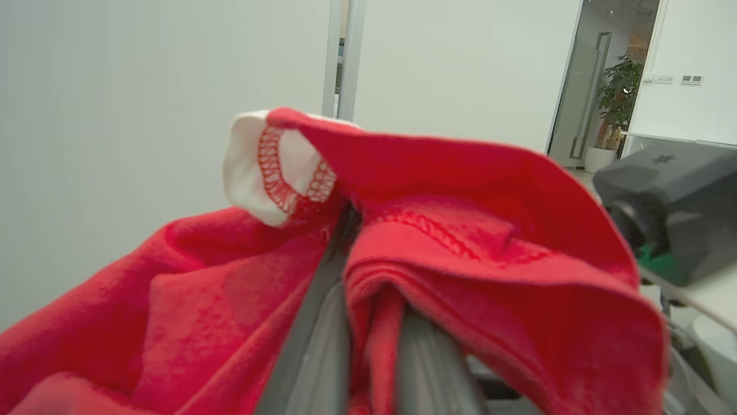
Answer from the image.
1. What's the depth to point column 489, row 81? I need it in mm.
around 1131 mm
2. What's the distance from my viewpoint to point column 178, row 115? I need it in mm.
around 606 mm
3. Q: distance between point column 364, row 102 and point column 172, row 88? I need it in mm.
around 437 mm
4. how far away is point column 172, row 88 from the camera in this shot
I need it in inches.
around 23.1 in
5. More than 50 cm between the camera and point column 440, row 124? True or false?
true
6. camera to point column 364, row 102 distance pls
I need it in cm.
around 85.0 cm
